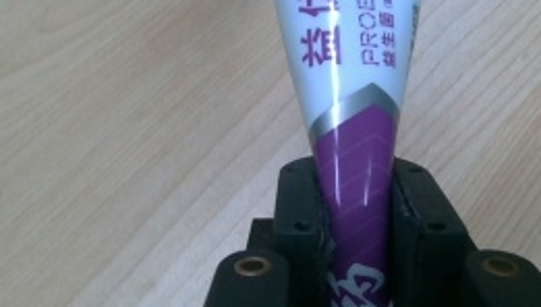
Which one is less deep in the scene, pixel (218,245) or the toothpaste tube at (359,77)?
toothpaste tube at (359,77)
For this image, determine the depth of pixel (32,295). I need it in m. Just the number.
0.20
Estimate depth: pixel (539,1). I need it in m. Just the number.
0.18
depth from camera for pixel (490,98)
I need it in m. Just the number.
0.18
